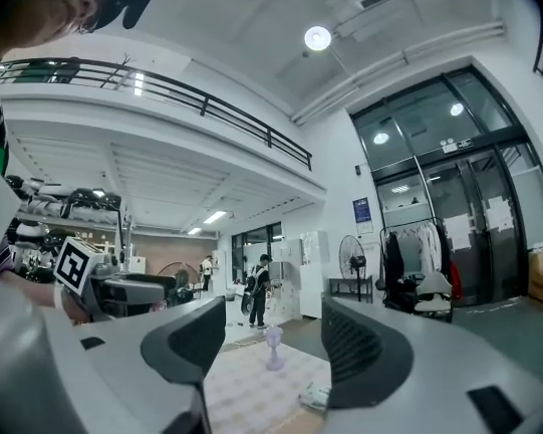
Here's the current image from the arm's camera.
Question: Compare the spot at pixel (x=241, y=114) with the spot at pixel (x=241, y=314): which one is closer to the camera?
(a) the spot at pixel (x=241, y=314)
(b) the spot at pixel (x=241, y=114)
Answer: (b)

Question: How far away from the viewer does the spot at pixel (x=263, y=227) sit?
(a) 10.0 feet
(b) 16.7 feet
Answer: (b)

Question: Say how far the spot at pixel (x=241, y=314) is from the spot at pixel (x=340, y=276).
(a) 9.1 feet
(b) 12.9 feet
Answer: (a)

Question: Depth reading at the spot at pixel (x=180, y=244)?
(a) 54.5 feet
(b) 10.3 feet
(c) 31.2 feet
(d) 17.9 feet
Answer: (d)

